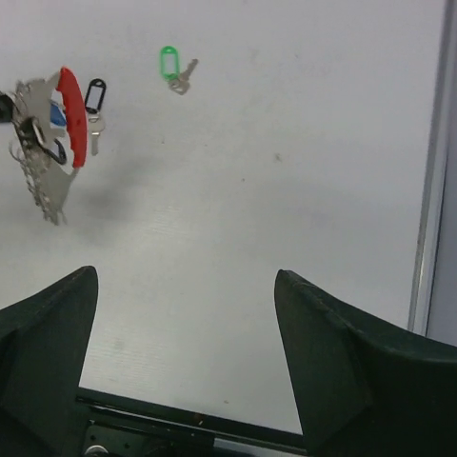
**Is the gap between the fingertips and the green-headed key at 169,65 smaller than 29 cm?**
no

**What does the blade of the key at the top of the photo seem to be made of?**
Metal.

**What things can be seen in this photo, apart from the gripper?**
Keys with coloured tags, a flat grey tool-like object with a red edge, and a pale tabletop.

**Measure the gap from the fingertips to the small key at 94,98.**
Estimated at 39.7 cm.

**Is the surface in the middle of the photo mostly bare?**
Yes, mostly bare.

